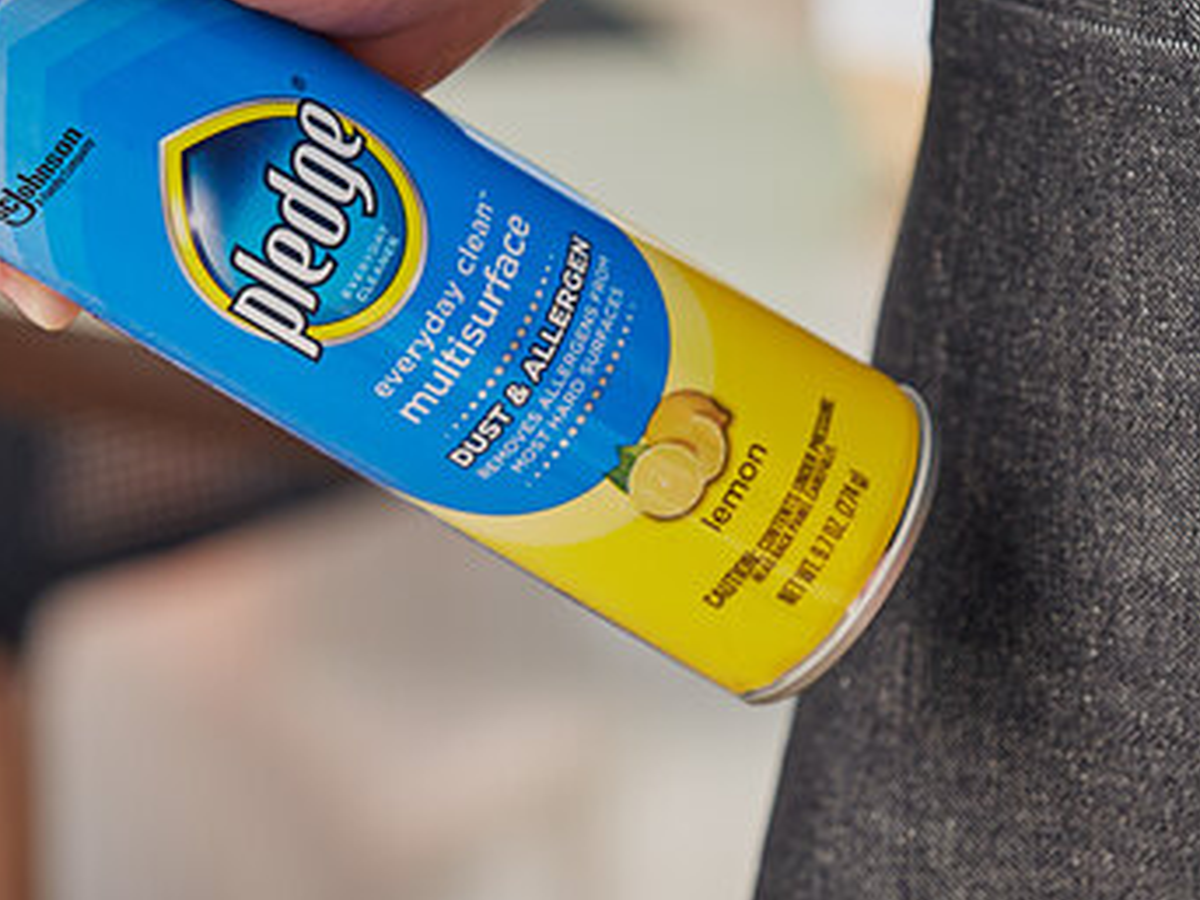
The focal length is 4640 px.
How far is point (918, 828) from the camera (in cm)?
79.2
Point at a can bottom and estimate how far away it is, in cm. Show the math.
Position in the image: (876, 576)
Opposite edges: (774, 702), (932, 414)
Apparent size = √((932 - 774)² + (702 - 414)²) = 328 px
Real size ≈ 5.3 cm
Distance = focal length × real size / apparent size = 4640 × 5.3 / 328 = 75.0 cm
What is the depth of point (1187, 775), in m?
0.75
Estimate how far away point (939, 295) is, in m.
0.80
